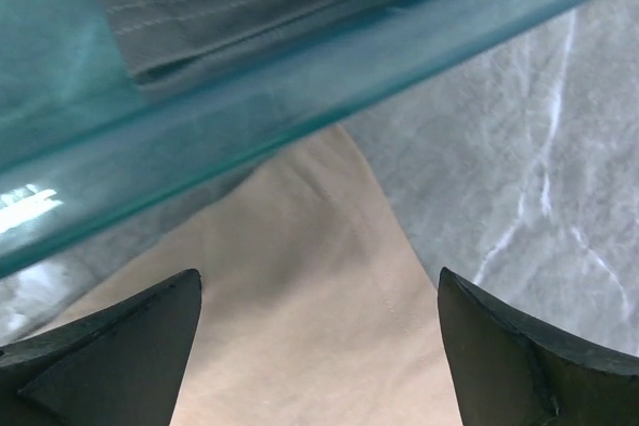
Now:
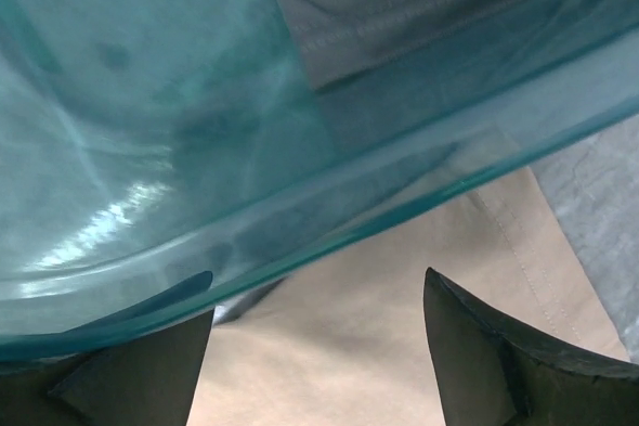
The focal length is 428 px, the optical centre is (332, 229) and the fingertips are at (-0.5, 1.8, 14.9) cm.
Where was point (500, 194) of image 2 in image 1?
[341, 183]
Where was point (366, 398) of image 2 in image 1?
[208, 405]
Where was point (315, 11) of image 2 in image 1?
out of view
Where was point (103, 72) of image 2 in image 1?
out of view
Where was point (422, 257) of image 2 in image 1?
[269, 253]
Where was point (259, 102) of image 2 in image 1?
[57, 81]
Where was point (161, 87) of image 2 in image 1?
out of view
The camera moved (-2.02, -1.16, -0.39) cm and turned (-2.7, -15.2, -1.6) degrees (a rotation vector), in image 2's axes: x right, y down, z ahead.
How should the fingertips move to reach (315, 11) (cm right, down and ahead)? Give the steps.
In image 1: out of view, so can't triangulate
Depth ≈ 13.7 cm
Right of the camera = (x - centre x) × depth / focal length = (315 - 332) × 13.7 / 428 = -0.5 cm
Down from the camera = (y - centre y) × depth / focal length = (11 - 229) × 13.7 / 428 = -7.0 cm
Offset = (right, down, depth) - fingertips = (-0.5, -7.0, 13.7) - (-0.5, 1.8, 14.9) = (0.0, -8.8, -1.2) cm
Between the fingers? no
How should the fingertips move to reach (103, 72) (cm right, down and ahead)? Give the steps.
In image 1: out of view, so can't triangulate
Depth ≈ 13.6 cm
Right of the camera ≈ -7.4 cm
Down from the camera ≈ -5.1 cm
Offset = (right, down, depth) - fingertips = (-7.4, -5.1, 13.6) - (-0.5, 1.8, 14.9) = (-6.9, -6.9, -1.3) cm
Between the fingers? no
